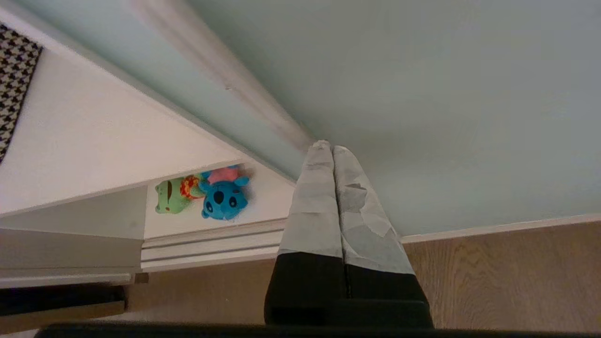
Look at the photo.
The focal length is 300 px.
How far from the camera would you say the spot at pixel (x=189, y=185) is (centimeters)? ~94.5 cm
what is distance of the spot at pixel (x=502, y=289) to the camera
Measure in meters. ~0.734 m
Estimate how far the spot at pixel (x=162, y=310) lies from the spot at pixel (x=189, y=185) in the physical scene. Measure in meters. ~0.461 m
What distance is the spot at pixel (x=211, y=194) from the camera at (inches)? ~34.6 in
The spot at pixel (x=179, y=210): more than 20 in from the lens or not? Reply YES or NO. YES
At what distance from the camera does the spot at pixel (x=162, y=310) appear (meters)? ~1.029 m
